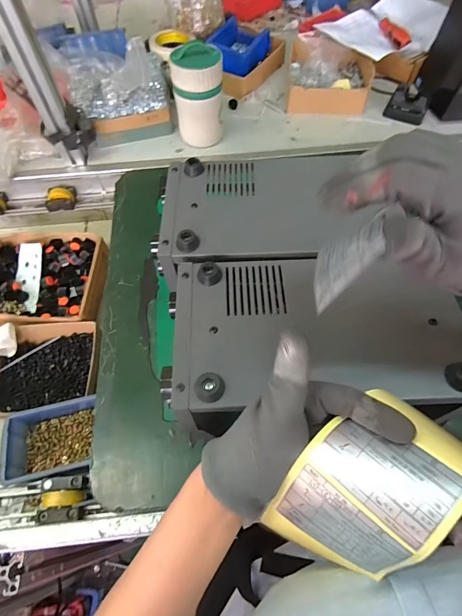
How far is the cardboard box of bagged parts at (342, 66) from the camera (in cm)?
79.4
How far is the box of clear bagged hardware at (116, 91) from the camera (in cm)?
71.6
